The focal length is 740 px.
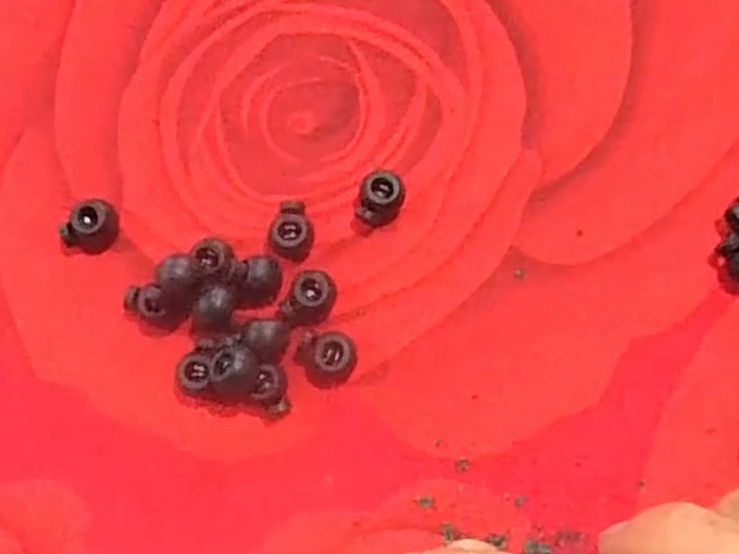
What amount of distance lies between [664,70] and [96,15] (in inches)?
8.26

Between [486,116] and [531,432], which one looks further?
[486,116]

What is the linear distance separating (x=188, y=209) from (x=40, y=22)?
95 mm

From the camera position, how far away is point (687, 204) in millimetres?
254

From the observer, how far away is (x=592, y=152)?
0.262 meters

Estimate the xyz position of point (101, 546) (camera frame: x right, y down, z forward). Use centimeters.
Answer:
(-8.6, 8.7, 23.7)

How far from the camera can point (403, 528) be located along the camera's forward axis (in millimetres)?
239

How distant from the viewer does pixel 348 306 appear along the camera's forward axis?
253 millimetres

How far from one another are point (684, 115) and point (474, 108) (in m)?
0.073

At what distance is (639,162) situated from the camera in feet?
0.851

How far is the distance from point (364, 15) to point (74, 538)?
0.207 meters

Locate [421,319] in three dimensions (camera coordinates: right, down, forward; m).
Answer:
(0.018, 0.015, 0.253)

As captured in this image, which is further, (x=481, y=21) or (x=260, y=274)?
(x=481, y=21)

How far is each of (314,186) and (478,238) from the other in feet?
0.200

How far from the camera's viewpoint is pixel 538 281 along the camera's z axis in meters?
0.254

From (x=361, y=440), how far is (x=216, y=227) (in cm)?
8.9

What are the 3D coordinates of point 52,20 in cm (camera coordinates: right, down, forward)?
(-11.9, -9.7, 27.8)

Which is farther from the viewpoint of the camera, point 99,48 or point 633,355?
point 99,48

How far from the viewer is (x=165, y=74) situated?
0.273 m

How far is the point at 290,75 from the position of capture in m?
0.271

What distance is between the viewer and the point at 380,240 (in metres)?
0.260
